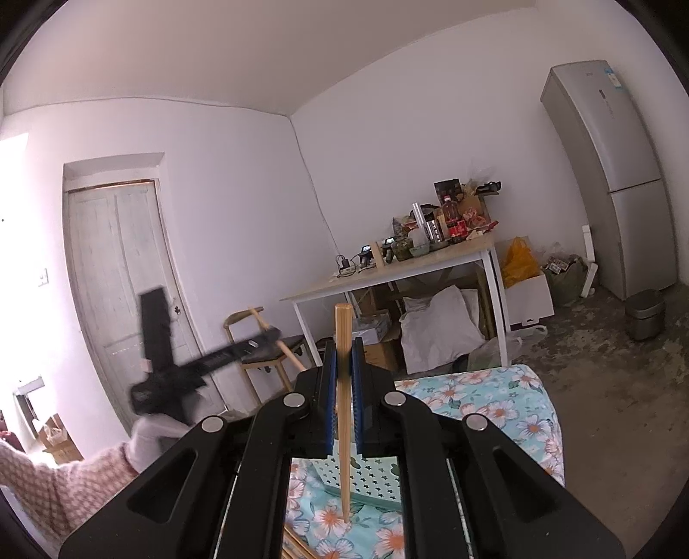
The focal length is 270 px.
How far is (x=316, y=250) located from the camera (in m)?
2.684

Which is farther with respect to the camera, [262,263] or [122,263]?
[262,263]

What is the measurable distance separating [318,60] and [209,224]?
193.1 cm

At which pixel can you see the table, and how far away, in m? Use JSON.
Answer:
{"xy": [387, 275], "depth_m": 1.203}

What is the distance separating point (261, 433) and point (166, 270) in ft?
6.763

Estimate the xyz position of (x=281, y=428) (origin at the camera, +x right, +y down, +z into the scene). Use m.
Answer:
(-0.017, 0.042, 0.067)

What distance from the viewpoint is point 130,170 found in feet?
4.793

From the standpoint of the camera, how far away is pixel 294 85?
2220 mm

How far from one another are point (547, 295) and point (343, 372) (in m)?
1.883

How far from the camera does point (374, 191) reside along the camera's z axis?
2455 millimetres

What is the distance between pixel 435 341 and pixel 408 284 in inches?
27.99

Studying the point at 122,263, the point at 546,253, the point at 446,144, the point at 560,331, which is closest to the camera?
the point at 560,331

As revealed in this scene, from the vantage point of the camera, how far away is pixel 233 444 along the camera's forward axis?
0.064 metres

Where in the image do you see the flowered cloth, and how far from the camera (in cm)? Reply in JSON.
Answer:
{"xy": [495, 409], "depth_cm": 36.8}

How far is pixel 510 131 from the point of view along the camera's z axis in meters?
1.585

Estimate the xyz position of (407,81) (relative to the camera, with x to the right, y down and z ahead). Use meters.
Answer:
(0.635, -1.952, 1.944)

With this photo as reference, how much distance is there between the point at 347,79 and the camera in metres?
2.265

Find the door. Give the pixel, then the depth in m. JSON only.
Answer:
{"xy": [120, 292], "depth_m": 1.362}

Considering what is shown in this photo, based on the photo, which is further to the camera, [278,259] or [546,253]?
[278,259]

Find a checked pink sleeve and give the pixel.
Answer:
[52,486]

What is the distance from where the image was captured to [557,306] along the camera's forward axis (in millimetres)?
1459
